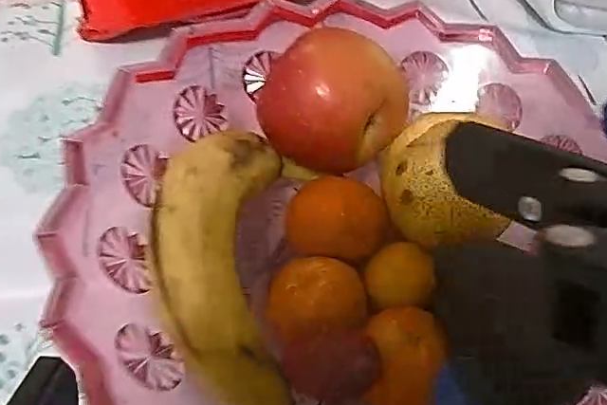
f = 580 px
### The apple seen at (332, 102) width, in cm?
6.7

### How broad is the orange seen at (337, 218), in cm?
4.6

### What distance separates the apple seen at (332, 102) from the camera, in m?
0.247

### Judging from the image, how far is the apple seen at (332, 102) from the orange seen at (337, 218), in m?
0.050

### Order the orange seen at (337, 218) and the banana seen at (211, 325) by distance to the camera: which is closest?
banana

